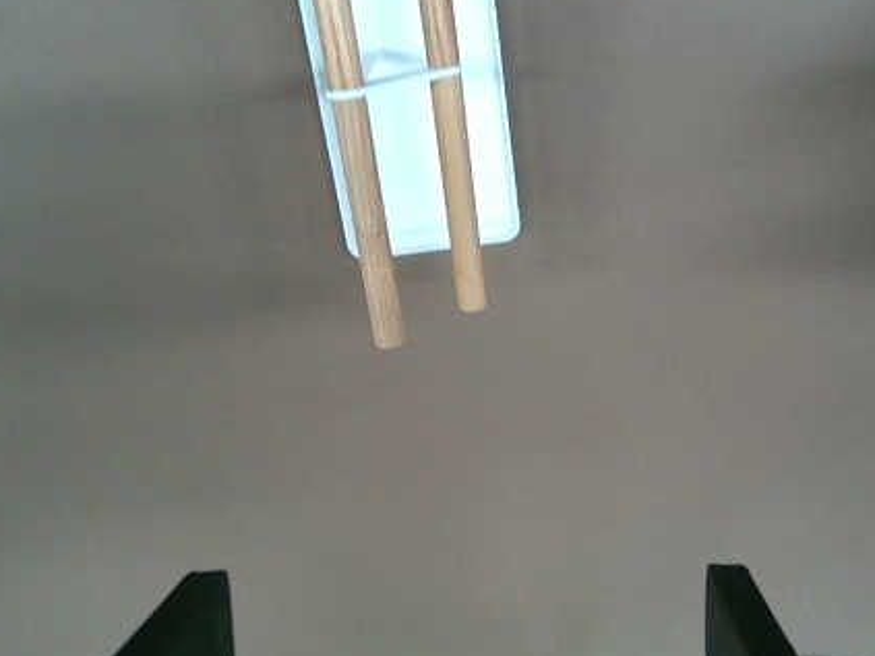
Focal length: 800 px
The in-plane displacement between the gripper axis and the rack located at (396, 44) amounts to 2 in to the left and 7 in up.
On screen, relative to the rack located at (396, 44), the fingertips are lower.
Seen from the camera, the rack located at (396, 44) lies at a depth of 18 in.
